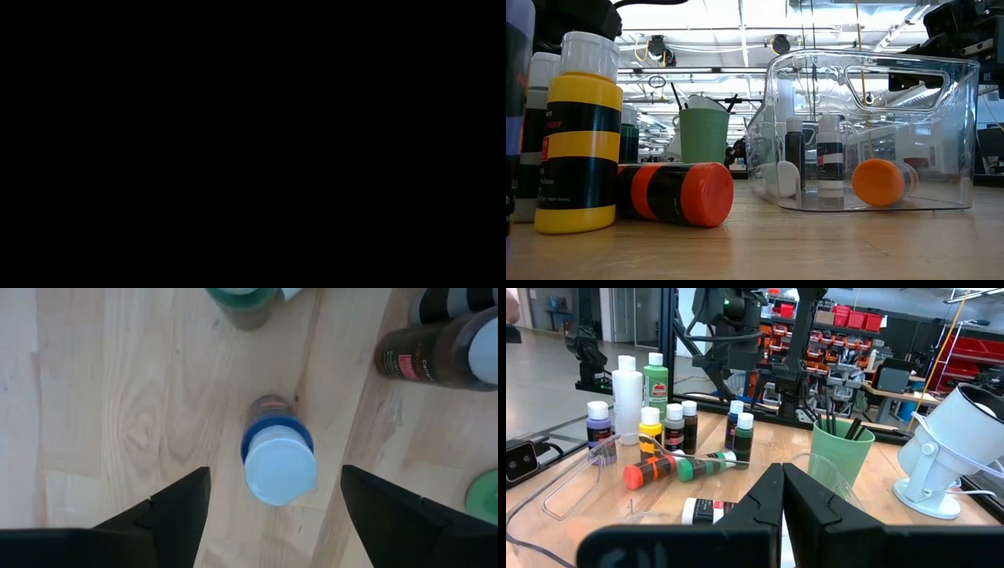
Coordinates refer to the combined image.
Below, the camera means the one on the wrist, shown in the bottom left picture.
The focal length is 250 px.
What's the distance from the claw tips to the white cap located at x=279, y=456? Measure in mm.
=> 27 mm
